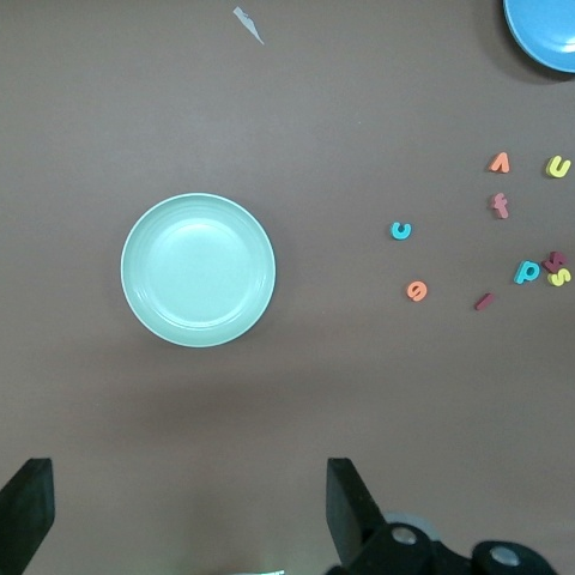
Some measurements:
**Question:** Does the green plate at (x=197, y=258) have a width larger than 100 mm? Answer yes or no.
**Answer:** yes

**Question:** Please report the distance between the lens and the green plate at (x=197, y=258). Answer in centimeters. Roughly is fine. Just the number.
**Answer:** 61

